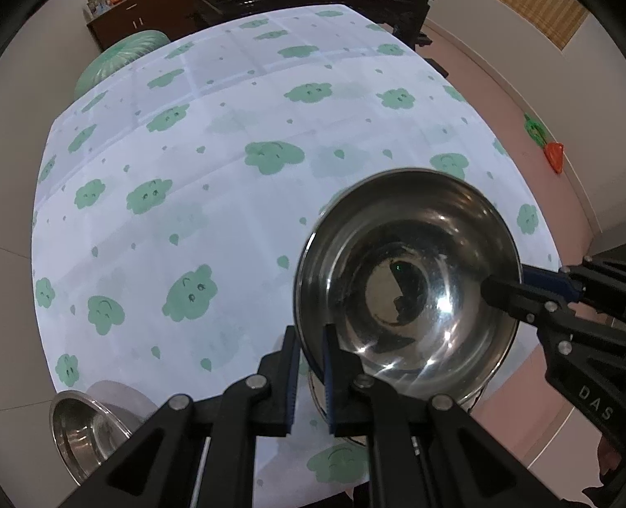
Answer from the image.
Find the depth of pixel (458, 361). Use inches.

~4.8 in

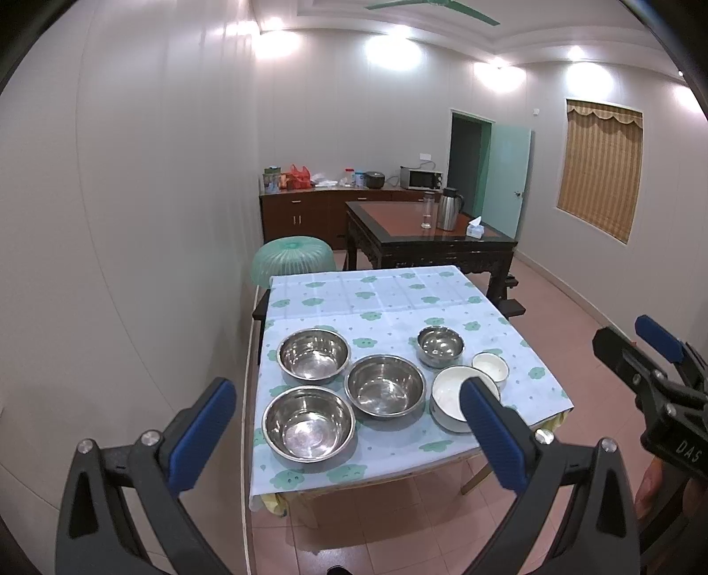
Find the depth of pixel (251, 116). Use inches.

~82.2 in

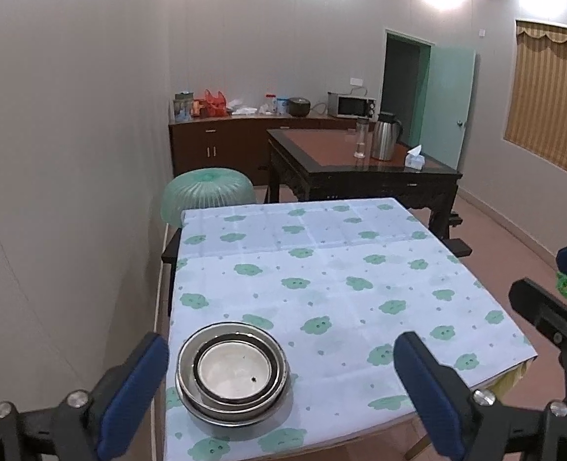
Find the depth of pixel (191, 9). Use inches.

~98.7 in

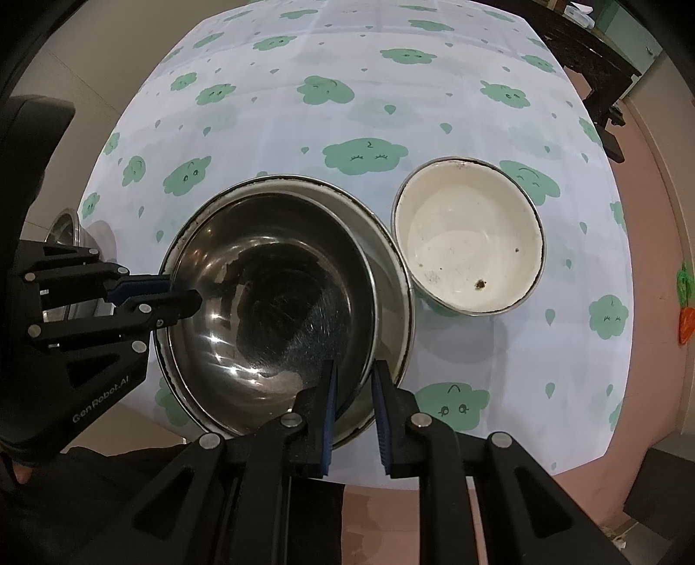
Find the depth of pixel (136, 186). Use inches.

~9.3 in

